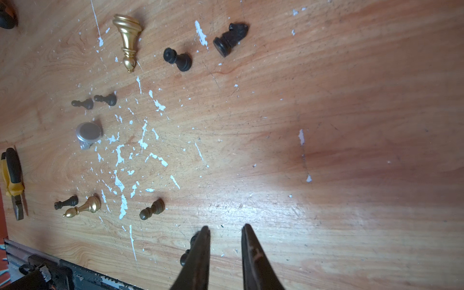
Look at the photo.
nearest to gripper (the black knight | the shiny gold bishop): The black knight.
